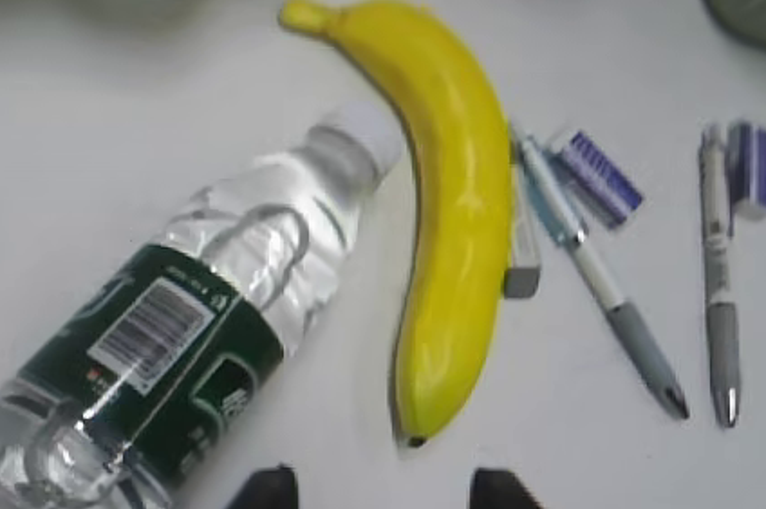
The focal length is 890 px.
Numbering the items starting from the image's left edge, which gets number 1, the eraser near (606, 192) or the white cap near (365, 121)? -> the white cap
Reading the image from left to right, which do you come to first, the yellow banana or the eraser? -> the yellow banana
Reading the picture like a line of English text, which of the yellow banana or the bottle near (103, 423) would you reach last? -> the yellow banana
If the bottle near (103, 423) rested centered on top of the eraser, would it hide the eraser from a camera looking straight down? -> yes
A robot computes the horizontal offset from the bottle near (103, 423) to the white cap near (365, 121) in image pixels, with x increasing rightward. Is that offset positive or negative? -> positive
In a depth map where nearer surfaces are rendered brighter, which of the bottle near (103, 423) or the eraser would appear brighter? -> the bottle
